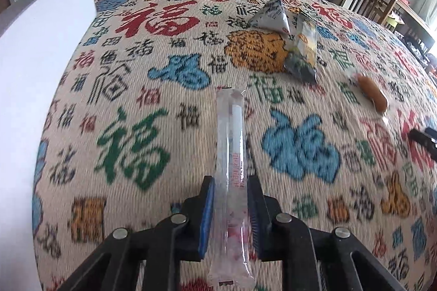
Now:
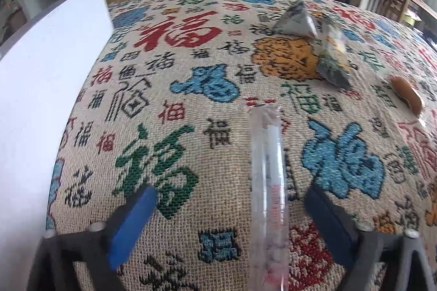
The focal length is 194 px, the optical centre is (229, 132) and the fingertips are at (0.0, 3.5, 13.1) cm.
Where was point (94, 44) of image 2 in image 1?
[79, 28]
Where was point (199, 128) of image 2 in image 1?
[172, 112]
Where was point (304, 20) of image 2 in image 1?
[279, 16]
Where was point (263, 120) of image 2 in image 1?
[228, 102]
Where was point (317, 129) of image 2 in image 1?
[278, 118]
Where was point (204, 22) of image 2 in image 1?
[184, 11]
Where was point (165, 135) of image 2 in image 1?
[142, 118]
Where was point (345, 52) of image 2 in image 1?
[316, 49]
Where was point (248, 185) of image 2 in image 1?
[213, 163]
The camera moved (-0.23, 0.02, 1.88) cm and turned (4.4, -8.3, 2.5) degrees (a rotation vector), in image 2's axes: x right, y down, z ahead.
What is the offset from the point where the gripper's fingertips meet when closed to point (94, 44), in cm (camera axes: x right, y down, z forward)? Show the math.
In image 1: (79, 28)
Lens distortion: too large to triangulate
Estimated depth: about 19.7 cm
Right of the camera: about -18.5 cm
Down from the camera: about -12.1 cm
Offset = (right, down, depth) - fingertips = (-18.5, -12.1, 19.7) - (0.0, 3.5, 13.1) = (-18.5, -15.6, 6.6) cm
Would closing now pinch that exact spot? no
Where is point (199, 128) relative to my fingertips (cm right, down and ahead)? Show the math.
In image 1: (172, 112)
Lens distortion: small
Corrected for the turn = (172, 112) rotated by (-4.4, 8.3, -2.5) degrees = (201, 129)
Shift in x = 201 - 199 = 2 px, too small to triangulate
Estimated depth: about 14.2 cm
Right of the camera = (x - centre x) * depth / focal length = (199 - 229) * 14.2 / 194 = -2.2 cm
Down from the camera = (y - centre y) * depth / focal length = (128 - 132) * 14.2 / 194 = -0.3 cm
Offset = (right, down, depth) - fingertips = (-2.2, -0.3, 14.2) - (0.0, 3.5, 13.1) = (-2.2, -3.8, 1.1) cm
Would closing now pinch that exact spot? no
